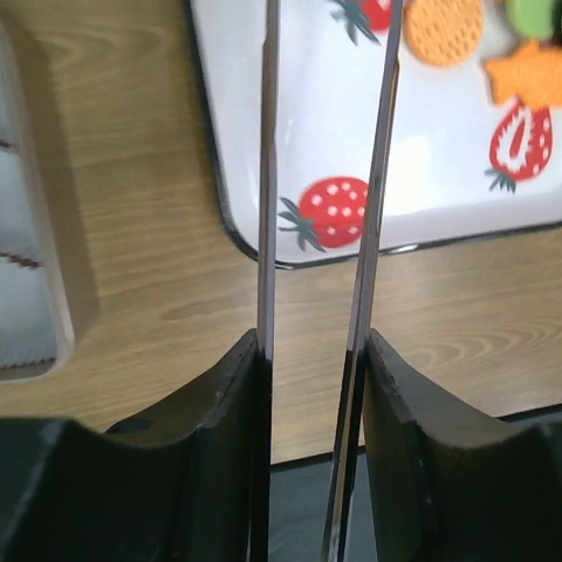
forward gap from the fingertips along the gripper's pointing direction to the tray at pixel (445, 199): 6.3 in
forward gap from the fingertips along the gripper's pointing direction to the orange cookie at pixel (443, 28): 8.1 in
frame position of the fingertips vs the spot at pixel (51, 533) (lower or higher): Higher
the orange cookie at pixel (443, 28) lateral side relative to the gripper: Right
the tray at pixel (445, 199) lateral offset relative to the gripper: Right by 3.5 in
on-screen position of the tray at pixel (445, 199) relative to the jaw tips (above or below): Above
